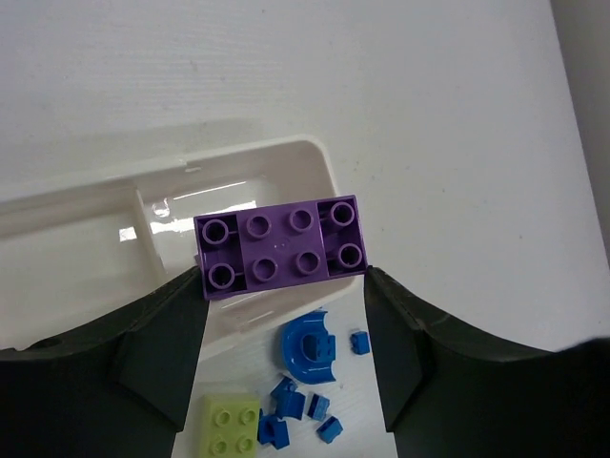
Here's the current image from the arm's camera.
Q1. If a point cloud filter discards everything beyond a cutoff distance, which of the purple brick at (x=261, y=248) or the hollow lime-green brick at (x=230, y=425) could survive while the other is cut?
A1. the purple brick

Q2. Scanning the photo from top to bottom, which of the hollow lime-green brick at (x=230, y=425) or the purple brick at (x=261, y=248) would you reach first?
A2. the purple brick

